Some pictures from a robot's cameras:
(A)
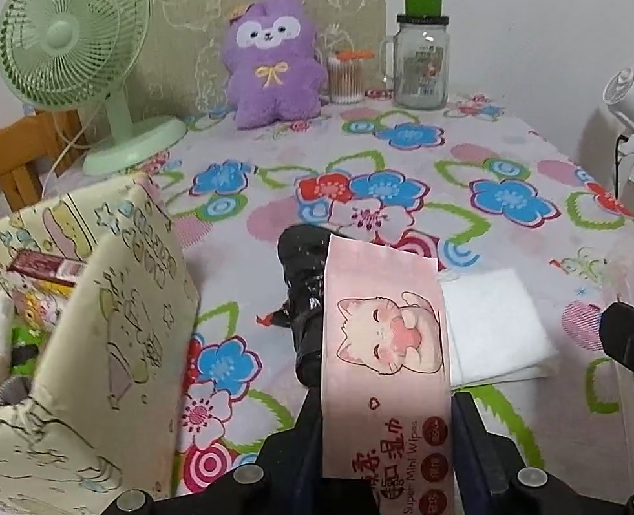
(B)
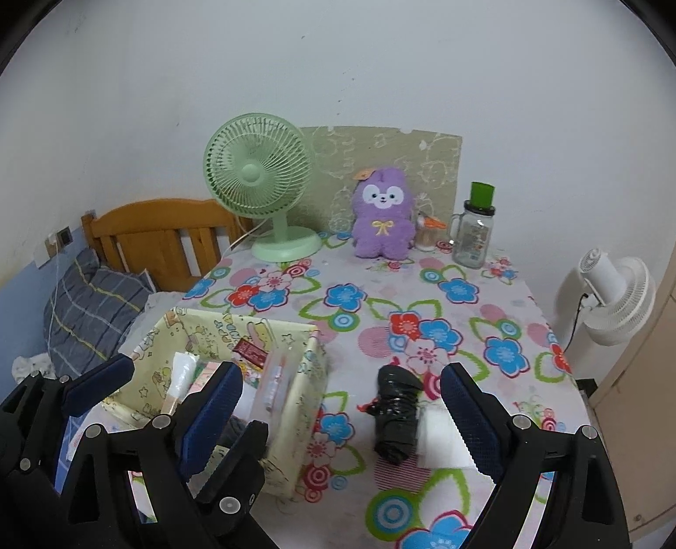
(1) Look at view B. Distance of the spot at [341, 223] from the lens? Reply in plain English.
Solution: Roughly 72 centimeters.
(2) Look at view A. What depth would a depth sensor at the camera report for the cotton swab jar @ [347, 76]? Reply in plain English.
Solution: I'd say 55 centimeters.
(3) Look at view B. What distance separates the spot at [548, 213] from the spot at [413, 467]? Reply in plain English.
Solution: ~73 centimeters
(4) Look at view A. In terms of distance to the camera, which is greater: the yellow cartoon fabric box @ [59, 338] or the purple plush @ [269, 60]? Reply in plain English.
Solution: My answer is the purple plush.
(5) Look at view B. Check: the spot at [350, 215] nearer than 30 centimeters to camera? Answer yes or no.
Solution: No
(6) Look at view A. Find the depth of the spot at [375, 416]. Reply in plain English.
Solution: It's 10 centimeters away.
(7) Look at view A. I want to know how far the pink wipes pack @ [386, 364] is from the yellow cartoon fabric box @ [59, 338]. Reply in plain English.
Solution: Close to 11 centimeters.
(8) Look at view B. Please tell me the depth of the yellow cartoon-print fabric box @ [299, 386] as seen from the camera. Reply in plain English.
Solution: Somewhere near 21 centimeters.
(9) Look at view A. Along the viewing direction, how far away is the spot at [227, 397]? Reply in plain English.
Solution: It's about 20 centimeters away.
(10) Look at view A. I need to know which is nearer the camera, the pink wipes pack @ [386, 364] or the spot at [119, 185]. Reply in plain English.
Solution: The pink wipes pack @ [386, 364] is in front.
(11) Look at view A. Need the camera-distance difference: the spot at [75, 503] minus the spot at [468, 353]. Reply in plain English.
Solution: Estimated -5 centimeters.
